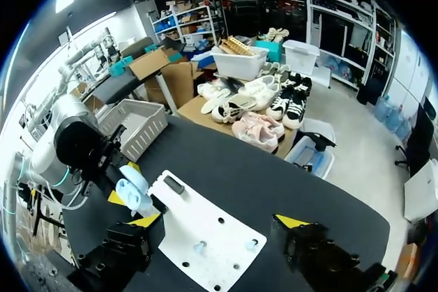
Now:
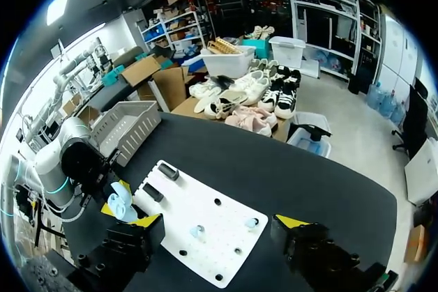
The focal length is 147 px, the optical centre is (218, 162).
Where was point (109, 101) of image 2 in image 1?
[115, 93]
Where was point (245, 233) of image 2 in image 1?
[245, 252]
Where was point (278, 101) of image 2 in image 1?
[287, 110]
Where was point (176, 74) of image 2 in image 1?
[184, 70]
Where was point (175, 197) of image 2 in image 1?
[180, 210]
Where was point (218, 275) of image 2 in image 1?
[217, 286]
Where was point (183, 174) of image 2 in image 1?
[188, 188]
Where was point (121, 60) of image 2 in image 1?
[129, 50]
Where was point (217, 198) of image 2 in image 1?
[221, 217]
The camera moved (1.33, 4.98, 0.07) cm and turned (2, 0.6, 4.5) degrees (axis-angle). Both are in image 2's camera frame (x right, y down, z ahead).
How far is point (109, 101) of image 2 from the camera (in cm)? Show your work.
Same point in image 1: (115, 93)
Lens distortion: too large to triangulate
Depth ≈ 94.2 cm
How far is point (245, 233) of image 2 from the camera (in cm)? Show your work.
Same point in image 1: (245, 252)
Lens distortion: too large to triangulate
Depth ≈ 23.4 cm
